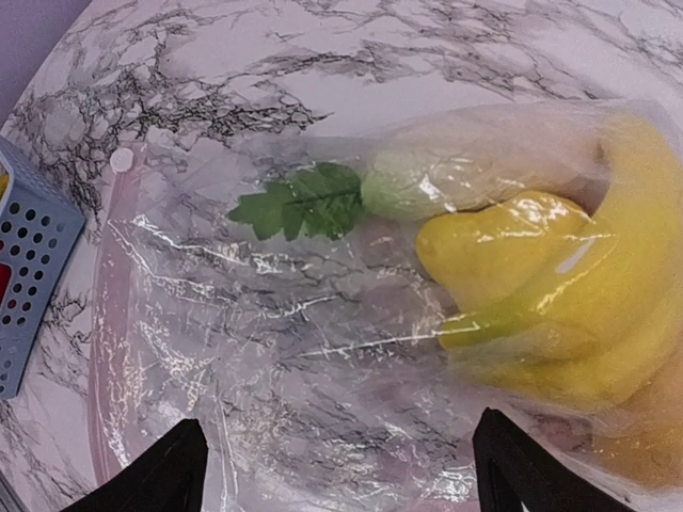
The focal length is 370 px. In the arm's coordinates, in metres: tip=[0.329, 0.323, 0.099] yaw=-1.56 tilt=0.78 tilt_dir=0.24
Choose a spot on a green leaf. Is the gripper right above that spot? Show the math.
Green leaf: at (318, 202)
Spot straight below the gripper: (375, 403)
Gap right in the image ~ -0.022 m
Gap up in the image ~ 0.098 m
Image right, in the arm's axes = (cos(yaw), sin(yaw)) = (cos(-1.56), sin(-1.56)) = (0.011, -1.000)
Image up, in the arm's axes = (-sin(yaw), cos(yaw)) = (1.000, 0.011)
Move = gap right * image right + gap up * image up = -0.022 * (0.011, -1.000) + 0.098 * (1.000, 0.011) = (0.098, 0.023) m
New position = tip + move = (0.329, 0.323) + (0.098, 0.023) = (0.427, 0.346) m
Distance to move = sqrt(0.098**2 + 0.023**2) = 0.101 m
Lined up (within 0.02 m)? 0.101 >= 0.02, so no
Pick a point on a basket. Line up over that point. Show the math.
Basket: at (41, 224)
Spot straight below the gripper: (375, 403)
Gap right in the image ~ -0.234 m
Gap up in the image ~ 0.105 m
Image right, in the arm's axes = (cos(yaw), sin(yaw)) = (cos(-1.56), sin(-1.56)) = (0.011, -1.000)
Image up, in the arm's axes = (-sin(yaw), cos(yaw)) = (1.000, 0.011)
Move = gap right * image right + gap up * image up = -0.234 * (0.011, -1.000) + 0.105 * (1.000, 0.011) = (0.102, 0.235) m
New position = tip + move = (0.329, 0.323) + (0.102, 0.235) = (0.431, 0.558) m
Distance to move = sqrt(0.102**2 + 0.235**2) = 0.256 m
Lined up already (within 0.02 m)? 0.256 >= 0.02, so no
